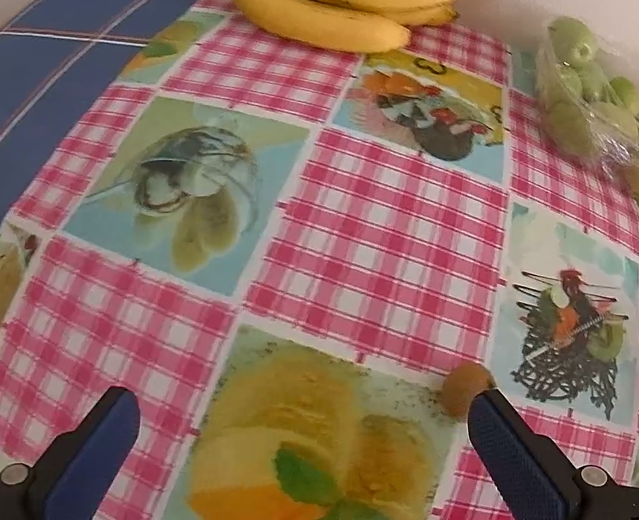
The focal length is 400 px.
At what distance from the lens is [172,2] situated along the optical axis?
0.31 metres

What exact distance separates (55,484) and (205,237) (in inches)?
6.09

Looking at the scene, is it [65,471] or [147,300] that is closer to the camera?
[65,471]

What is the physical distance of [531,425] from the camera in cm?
16.8

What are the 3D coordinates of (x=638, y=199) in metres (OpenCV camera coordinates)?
(0.258, -0.051, 0.241)

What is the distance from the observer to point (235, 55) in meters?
0.27

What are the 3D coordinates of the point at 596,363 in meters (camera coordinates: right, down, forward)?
(0.163, 0.058, 0.185)

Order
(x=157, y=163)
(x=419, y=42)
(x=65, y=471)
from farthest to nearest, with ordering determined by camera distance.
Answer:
(x=419, y=42) → (x=157, y=163) → (x=65, y=471)

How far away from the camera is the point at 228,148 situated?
8.87 inches

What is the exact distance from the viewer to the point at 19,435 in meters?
0.14

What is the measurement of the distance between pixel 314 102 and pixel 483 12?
0.21 meters

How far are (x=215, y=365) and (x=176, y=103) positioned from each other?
0.18 meters

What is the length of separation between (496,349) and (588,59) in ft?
0.80

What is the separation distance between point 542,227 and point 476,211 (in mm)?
48

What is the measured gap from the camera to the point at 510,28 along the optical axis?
0.993 feet

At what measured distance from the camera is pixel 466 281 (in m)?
0.20

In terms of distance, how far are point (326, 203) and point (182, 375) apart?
11.5 centimetres

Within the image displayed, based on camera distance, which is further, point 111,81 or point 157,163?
point 111,81

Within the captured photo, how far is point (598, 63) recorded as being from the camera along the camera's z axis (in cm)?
25.9

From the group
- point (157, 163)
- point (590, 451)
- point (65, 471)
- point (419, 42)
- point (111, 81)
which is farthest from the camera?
point (419, 42)

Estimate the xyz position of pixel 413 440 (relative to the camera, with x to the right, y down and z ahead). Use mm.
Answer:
(44, 82, 165)

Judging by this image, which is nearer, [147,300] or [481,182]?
[147,300]

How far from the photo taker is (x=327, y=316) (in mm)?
187
